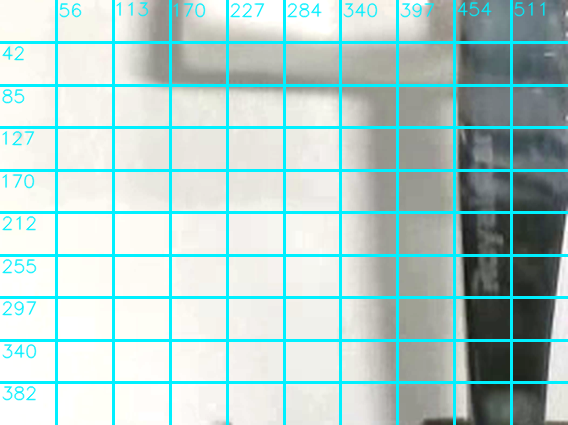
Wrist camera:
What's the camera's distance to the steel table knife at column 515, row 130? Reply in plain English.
Somewhere near 7.4 inches.
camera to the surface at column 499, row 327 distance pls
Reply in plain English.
The depth is 7.2 inches.
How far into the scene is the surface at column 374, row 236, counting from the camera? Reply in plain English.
The camera is 8.3 inches from the surface at column 374, row 236.
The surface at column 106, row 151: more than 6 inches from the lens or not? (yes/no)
yes
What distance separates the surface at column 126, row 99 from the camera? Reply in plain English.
Estimated at 8.2 inches.
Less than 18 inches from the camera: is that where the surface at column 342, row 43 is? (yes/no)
yes
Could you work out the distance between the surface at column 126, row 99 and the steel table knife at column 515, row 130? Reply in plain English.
Somewhere around 2.4 inches.
